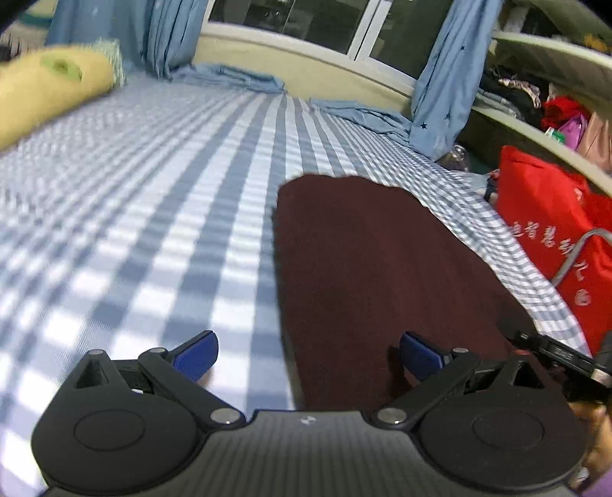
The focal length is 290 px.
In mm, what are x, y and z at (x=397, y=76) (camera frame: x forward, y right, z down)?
(1243, 480, -1027)

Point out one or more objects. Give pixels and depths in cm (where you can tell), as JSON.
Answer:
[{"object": "red bag", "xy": [555, 237]}, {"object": "blue-and-white checked bed sheet", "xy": [172, 229], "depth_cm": 26.7}, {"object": "dark maroon garment", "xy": [375, 268]}]

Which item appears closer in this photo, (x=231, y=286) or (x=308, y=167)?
(x=231, y=286)

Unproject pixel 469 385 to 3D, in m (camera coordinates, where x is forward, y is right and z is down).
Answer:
(0.083, 0.057, 0.043)

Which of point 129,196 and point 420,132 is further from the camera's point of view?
point 420,132

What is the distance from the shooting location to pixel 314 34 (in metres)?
1.121

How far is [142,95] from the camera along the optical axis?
2.125 ft

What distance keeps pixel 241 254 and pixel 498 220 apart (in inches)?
29.48

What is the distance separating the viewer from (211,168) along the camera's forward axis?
395mm

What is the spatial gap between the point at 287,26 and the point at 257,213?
1.380m

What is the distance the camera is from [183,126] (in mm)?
508

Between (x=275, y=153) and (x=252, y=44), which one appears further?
(x=252, y=44)

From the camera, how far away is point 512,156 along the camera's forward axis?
627 millimetres

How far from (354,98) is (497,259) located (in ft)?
3.821

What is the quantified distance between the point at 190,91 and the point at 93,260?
2.899ft

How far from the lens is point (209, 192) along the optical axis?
34.2 cm

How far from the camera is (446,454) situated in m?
0.043

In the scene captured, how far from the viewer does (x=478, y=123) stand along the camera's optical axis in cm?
117.8
